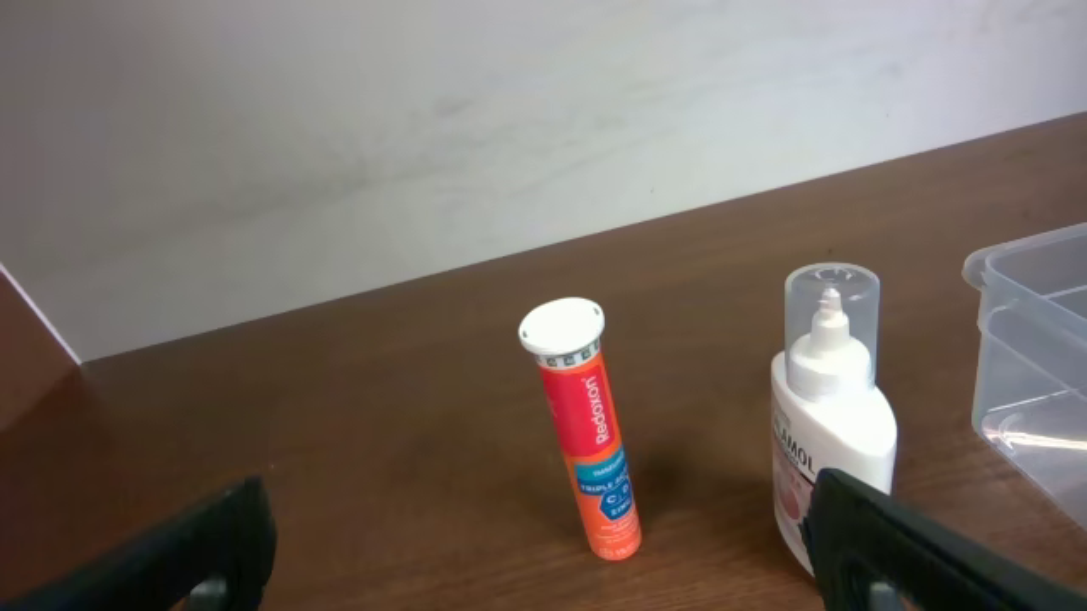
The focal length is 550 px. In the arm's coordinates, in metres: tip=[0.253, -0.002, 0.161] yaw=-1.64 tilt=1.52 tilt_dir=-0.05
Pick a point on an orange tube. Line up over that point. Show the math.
Orange tube: at (585, 450)
Where the gripper would land: below the image
Offset right in the image ~ -0.005 m
Offset up in the image ~ 0.111 m
Image right, in the arm's axes = (cos(yaw), sin(yaw)) = (cos(-1.64), sin(-1.64)) = (-0.069, -0.998)
Image up, in the arm's axes = (-sin(yaw), cos(yaw)) = (0.998, -0.069)
Move = offset right * image right + offset up * image up = -0.005 * (-0.069, -0.998) + 0.111 * (0.998, -0.069) = (0.111, -0.003) m
New position = tip + move = (0.253, -0.002) + (0.111, -0.003) = (0.364, -0.005) m
Distance to move = sqrt(0.111**2 + (-0.003)**2) = 0.111 m
Lined up to begin with (within 0.02 m)? 0.111 >= 0.02, so no
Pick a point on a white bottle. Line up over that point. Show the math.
White bottle: at (834, 423)
Where the gripper would land: below the image
Offset right in the image ~ 0.089 m
Offset up in the image ~ 0.087 m
Image right, in the arm's axes = (cos(yaw), sin(yaw)) = (cos(-1.64), sin(-1.64)) = (-0.069, -0.998)
Image up, in the arm's axes = (-sin(yaw), cos(yaw)) = (0.998, -0.069)
Move = offset right * image right + offset up * image up = 0.089 * (-0.069, -0.998) + 0.087 * (0.998, -0.069) = (0.081, -0.095) m
New position = tip + move = (0.253, -0.002) + (0.081, -0.095) = (0.334, -0.097) m
Distance to move = sqrt(0.081**2 + (-0.095)**2) = 0.125 m
Lined up to begin with (within 0.02 m)? 0.125 >= 0.02, so no
